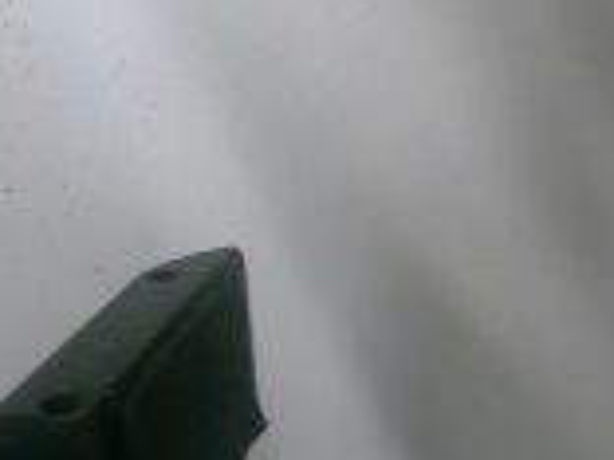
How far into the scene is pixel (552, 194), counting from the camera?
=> about 0.130 metres
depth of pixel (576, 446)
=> about 0.134 metres
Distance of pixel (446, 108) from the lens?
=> about 0.131 metres
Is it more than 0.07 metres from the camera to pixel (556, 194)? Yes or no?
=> yes
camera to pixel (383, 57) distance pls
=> about 0.132 metres
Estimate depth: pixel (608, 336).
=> about 0.131 metres
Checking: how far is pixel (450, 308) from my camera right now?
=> about 0.134 metres
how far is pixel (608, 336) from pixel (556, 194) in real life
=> about 0.025 metres
